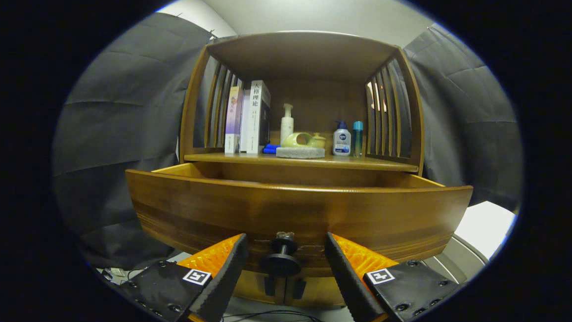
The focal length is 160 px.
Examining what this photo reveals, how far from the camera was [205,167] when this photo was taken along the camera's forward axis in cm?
35.7

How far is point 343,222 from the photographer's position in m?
0.137

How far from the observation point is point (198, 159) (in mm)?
319

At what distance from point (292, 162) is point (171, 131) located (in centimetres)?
82.9

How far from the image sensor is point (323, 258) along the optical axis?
5.54 inches

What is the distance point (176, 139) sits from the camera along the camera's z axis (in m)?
0.769

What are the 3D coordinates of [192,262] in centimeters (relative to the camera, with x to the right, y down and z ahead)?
(-6.6, 7.8, 7.5)

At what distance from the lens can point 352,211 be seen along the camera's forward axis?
0.135 meters

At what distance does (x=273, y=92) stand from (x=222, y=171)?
0.449 m

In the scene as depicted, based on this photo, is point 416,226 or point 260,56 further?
point 260,56

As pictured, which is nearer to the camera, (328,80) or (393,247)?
(393,247)

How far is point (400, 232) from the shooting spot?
132 mm

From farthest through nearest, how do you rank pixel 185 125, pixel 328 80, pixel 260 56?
pixel 328 80 > pixel 260 56 > pixel 185 125

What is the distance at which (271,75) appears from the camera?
587mm

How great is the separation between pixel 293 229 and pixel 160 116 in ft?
3.216

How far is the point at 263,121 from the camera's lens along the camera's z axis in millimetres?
511

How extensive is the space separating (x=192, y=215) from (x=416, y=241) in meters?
0.281

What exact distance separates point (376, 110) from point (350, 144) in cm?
18.2

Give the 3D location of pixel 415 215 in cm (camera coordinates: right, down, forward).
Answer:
(14.7, 6.7, 12.9)

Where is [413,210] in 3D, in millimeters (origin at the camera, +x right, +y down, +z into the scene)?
(140, 59, 129)

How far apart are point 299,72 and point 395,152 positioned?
48.4cm

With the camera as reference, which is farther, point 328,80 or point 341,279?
point 328,80

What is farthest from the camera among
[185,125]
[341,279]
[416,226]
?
[185,125]
